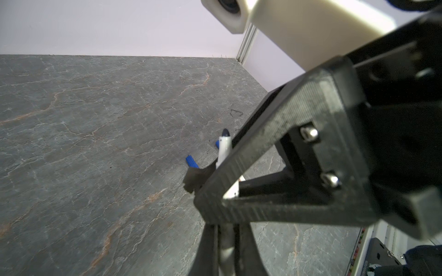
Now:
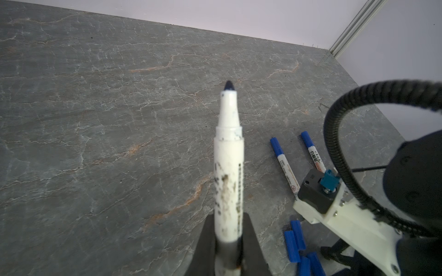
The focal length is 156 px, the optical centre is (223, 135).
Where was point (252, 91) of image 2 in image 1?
[163, 113]
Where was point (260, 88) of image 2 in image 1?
[171, 109]
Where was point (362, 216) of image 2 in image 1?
hidden
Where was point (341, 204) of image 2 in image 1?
hidden
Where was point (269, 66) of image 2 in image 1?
[180, 84]
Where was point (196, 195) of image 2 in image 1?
[104, 251]
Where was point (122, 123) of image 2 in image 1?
out of view
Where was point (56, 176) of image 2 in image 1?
out of view
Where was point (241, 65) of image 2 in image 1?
[149, 88]
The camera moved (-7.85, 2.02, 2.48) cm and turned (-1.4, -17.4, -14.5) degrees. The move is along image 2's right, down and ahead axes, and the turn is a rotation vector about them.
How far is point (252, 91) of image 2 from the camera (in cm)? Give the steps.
Match in image 1: (163, 113)
Lens distortion: small
With the camera's turn undone = (163, 113) rotated by (1.4, 17.4, 14.5) degrees = (220, 103)
Shift in x = 220 - 252 = -32 px
Pixels from centre = 220 - 223 = -3 px
Depth = (focal length × move right - pixels from centre × move ahead) / shift = (156 × (-7.85) - (-3) × 2.48) / (-32) = (-1224.6 - (-7.44)) / (-32) = -1217.16 / (-32) = 38.0 cm
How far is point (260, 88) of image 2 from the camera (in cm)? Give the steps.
Match in image 1: (171, 109)
Lens distortion: small
With the camera's turn undone = (171, 109) rotated by (1.4, 17.4, 14.5) degrees = (228, 100)
Shift in x = 228 - 260 = -32 px
Pixels from centre = 228 - 223 = 5 px
Depth = (focal length × move right - pixels from centre × move ahead) / shift = (156 × (-7.85) - 5 × 2.48) / (-32) = (-1224.6 - 12.4) / (-32) = -1237 / (-32) = 38.7 cm
